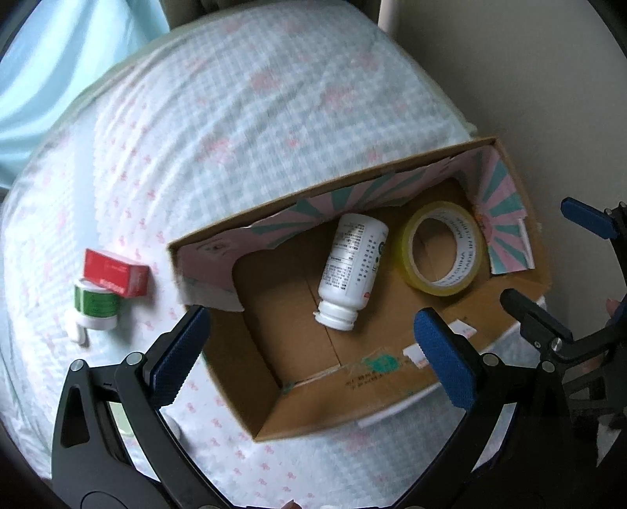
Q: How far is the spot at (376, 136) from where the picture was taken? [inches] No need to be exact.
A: approx. 11 in
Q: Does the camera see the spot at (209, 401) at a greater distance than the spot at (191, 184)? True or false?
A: false
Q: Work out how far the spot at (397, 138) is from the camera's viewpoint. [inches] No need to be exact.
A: approx. 11 in
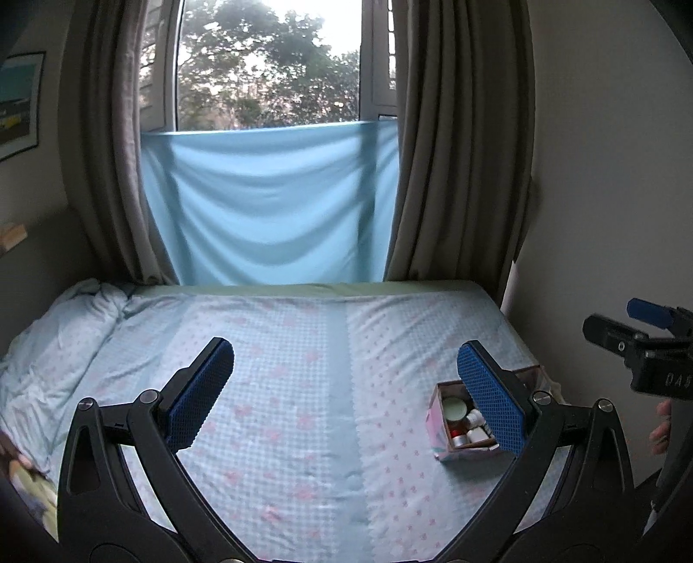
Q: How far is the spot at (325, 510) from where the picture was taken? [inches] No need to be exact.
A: approx. 16 in
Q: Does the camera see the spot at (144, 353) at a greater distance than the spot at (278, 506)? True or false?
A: true
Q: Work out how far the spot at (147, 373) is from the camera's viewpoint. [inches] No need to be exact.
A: approx. 24 in
